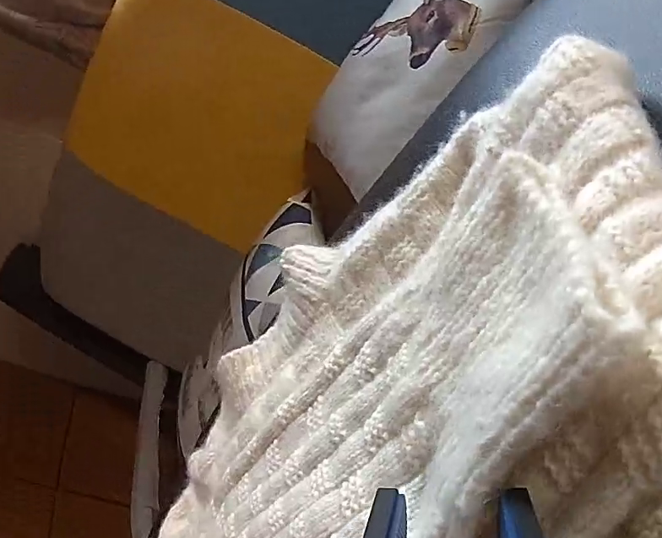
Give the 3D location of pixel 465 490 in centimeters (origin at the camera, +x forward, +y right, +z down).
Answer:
(10.6, 2.9, 5.0)

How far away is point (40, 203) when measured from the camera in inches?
46.06

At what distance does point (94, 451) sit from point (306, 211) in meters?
1.101

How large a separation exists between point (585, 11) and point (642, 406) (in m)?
0.200

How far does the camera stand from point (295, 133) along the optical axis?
82.2 cm

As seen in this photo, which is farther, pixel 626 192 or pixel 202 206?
pixel 202 206

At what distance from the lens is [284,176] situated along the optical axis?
0.866 meters

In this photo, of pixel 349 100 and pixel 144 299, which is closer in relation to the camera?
pixel 349 100

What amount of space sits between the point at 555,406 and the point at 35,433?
5.380 ft

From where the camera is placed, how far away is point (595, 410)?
0.091 m

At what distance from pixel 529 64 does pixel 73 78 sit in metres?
1.093

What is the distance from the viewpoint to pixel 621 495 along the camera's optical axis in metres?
0.087

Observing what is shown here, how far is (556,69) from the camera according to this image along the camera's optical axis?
137 millimetres

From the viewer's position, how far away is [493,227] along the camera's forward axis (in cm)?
14.2

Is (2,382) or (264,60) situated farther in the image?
(2,382)

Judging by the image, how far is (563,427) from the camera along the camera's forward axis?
0.095 meters

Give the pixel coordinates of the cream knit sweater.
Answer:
[459, 366]

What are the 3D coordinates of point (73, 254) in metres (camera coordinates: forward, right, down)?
(1.019, -0.556, -0.052)
